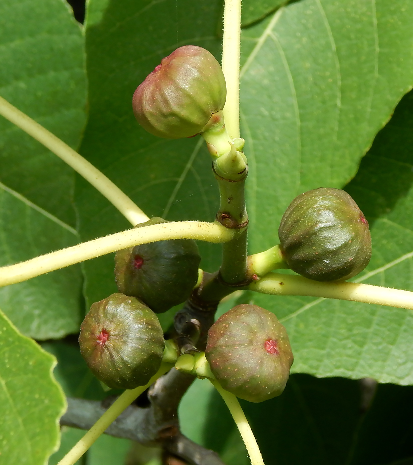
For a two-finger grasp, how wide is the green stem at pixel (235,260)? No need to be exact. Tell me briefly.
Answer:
About 0.01 metres, judging by the image.
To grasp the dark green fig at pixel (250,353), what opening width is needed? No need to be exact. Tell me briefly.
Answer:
Roughly 0.03 metres.
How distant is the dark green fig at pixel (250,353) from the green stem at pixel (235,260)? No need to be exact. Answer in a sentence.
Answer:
I'd say 0.04 metres.
